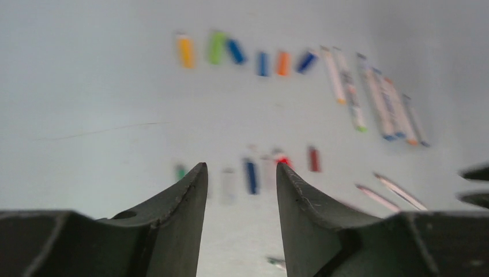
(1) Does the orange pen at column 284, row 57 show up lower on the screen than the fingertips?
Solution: No.
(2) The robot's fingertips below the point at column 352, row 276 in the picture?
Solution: No.
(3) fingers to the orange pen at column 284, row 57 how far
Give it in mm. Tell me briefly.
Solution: The gap is 251 mm.
